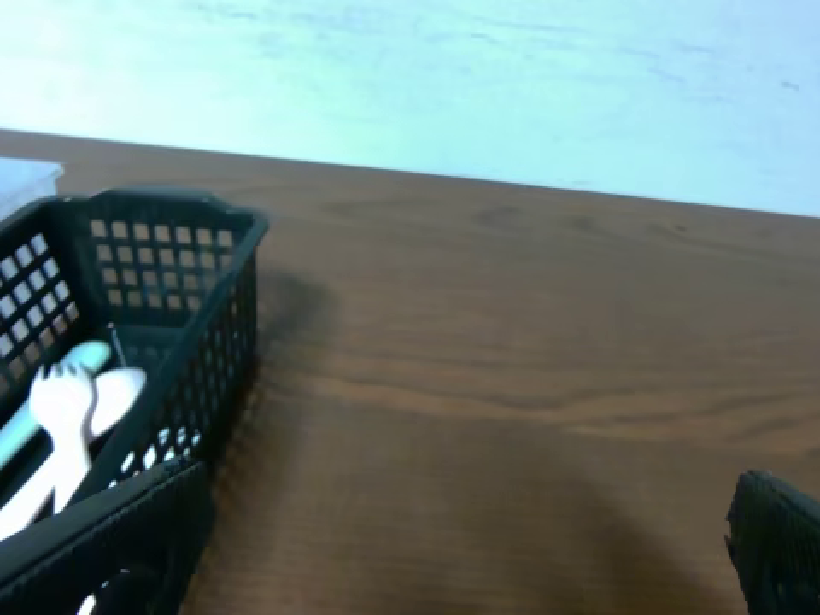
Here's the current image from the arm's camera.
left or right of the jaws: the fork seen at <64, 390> Left, that's it.
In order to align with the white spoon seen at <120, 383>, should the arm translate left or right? Pretty sure it's left.
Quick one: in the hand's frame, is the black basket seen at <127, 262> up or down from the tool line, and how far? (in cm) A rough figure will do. Go 4 centimeters down.
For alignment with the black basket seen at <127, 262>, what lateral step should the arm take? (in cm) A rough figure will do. About 20 centimeters to the left, I think.
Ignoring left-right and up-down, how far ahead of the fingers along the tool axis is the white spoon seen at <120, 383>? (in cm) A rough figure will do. Looks like 18 centimeters.
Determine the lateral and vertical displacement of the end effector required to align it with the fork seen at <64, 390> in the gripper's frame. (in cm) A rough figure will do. The alignment correction needed for the fork seen at <64, 390> in the gripper's own frame is 20 centimeters to the left and 8 centimeters down.
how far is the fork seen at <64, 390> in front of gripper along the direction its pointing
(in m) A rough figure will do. It's 0.16 meters.
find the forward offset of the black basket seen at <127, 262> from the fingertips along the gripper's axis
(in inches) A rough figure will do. I'd say 9 inches.
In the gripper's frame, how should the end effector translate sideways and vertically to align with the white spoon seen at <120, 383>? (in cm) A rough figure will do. Shift 19 centimeters to the left and 9 centimeters down.
